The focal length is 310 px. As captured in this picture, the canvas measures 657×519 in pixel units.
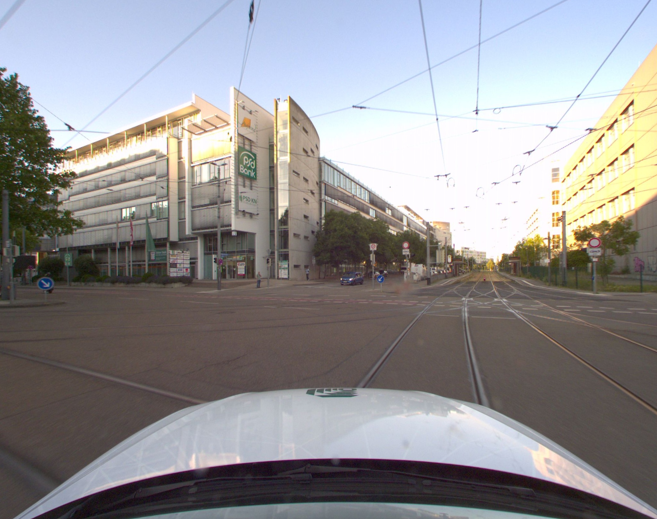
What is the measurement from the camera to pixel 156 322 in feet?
33.8

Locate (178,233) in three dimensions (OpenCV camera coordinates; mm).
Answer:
(-23662, -3938, 48526)

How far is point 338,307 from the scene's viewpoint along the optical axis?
560 inches

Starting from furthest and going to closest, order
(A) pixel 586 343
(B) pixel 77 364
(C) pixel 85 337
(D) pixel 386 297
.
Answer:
(D) pixel 386 297 > (C) pixel 85 337 > (A) pixel 586 343 > (B) pixel 77 364

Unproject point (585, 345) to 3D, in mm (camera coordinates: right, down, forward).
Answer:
(5322, 1760, 6364)

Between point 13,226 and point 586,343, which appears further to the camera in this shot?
point 13,226

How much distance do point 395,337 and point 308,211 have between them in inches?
1610

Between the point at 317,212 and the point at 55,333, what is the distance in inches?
1773

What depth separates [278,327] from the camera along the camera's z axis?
9077 mm

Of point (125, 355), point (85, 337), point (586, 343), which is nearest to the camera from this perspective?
point (125, 355)

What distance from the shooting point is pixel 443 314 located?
1122cm

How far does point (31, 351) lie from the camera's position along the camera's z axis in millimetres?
6551

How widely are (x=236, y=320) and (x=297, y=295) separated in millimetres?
12428

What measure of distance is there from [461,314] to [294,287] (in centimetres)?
2576

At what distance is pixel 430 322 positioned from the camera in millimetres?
9449

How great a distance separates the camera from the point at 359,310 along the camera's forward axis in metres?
12.8

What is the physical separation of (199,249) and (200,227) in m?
3.93

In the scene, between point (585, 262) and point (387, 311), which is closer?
point (387, 311)

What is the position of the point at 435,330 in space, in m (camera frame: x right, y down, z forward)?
(2.90, 1.90, 8.33)

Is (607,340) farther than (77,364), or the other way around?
(607,340)

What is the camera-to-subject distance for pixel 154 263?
1961 inches

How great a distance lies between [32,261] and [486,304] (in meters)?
67.0

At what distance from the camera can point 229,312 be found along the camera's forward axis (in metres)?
13.0
